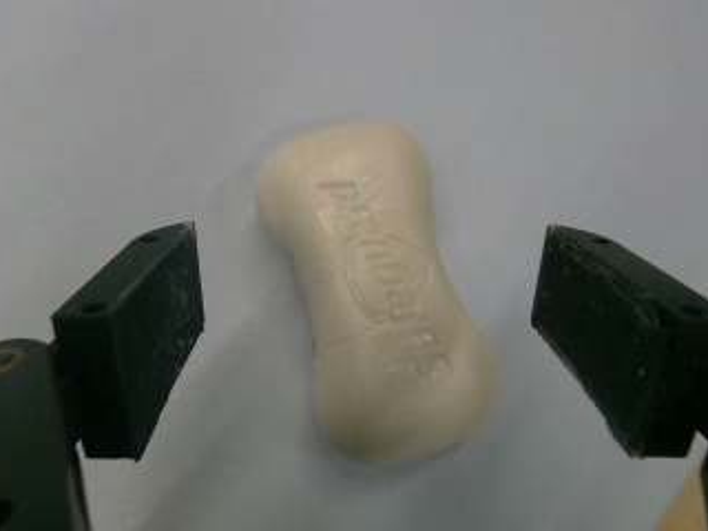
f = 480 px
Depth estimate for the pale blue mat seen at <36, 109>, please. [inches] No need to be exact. 6
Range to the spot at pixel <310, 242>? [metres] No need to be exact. 0.13
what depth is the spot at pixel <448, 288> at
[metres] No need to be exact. 0.13
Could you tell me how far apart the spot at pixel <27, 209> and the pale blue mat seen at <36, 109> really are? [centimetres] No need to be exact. 3
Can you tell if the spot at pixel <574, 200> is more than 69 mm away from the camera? Yes.
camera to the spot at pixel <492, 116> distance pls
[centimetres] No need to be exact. 17
